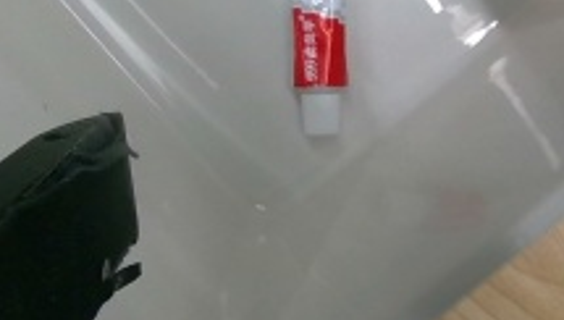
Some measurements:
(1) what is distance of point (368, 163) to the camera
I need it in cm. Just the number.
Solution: 21.8
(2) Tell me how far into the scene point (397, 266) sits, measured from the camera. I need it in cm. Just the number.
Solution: 13.7
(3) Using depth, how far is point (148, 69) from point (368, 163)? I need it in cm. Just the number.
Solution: 9.4
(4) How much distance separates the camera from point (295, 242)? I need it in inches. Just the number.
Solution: 8.2
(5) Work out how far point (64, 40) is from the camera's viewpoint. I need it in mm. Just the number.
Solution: 226
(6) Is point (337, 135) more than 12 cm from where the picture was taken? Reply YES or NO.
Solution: YES
